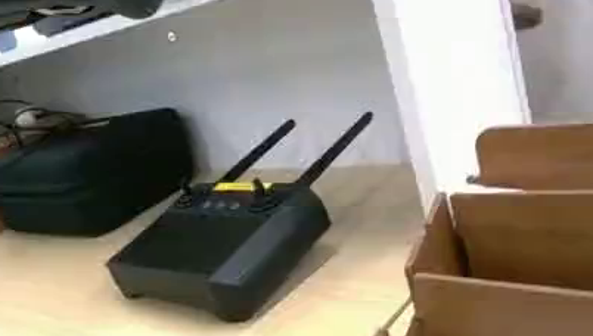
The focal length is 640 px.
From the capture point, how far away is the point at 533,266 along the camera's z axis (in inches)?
12.66

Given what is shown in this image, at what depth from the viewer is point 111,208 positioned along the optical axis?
91.3 cm

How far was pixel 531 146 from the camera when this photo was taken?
334 millimetres

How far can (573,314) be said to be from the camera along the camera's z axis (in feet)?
0.86

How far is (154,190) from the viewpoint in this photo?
38.10 inches

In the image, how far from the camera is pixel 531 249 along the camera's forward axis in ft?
1.05
